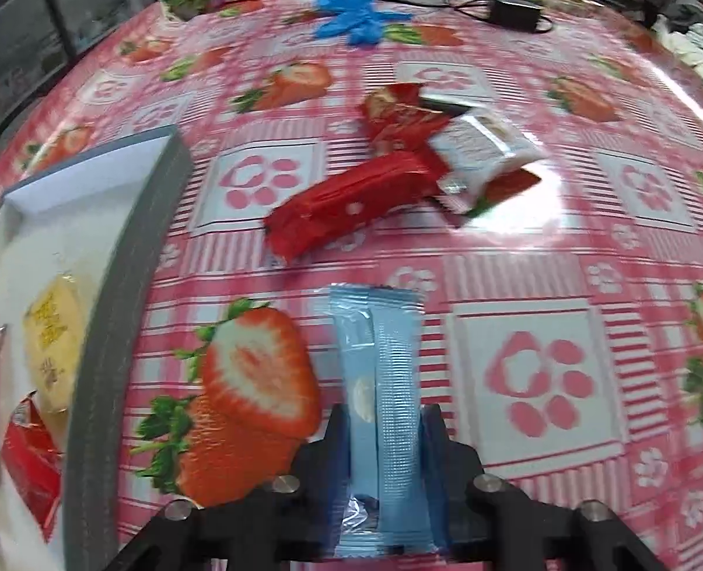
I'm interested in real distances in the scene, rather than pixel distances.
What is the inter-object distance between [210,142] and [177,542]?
0.237 metres

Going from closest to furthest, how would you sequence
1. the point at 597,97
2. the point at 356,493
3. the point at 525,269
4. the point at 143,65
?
the point at 356,493, the point at 525,269, the point at 597,97, the point at 143,65

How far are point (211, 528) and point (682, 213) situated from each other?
0.999 feet

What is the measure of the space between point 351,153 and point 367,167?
0.042 m

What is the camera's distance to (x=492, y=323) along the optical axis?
0.138m

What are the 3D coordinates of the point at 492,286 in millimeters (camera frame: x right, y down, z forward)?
(61, 0, 147)

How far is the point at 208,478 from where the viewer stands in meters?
0.114

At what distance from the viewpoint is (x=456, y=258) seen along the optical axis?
6.14 inches

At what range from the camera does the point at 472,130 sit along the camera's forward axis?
0.174 meters

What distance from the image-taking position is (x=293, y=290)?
15.4cm

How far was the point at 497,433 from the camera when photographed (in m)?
0.115

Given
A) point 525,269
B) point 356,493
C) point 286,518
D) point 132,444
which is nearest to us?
point 286,518

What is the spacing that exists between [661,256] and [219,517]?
23.8 cm

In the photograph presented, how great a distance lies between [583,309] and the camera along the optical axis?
0.138m

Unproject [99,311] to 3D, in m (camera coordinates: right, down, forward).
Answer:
(-0.104, 0.007, 0.120)

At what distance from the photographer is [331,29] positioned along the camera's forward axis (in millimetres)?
310

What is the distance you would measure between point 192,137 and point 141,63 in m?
0.310

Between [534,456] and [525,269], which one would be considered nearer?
[534,456]

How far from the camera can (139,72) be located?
35.7 cm

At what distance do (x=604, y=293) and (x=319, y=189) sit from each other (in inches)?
5.66

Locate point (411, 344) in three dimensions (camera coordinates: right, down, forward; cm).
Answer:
(2.0, 2.0, 11.8)

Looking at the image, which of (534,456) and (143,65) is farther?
(143,65)

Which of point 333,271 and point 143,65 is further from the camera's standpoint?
point 143,65
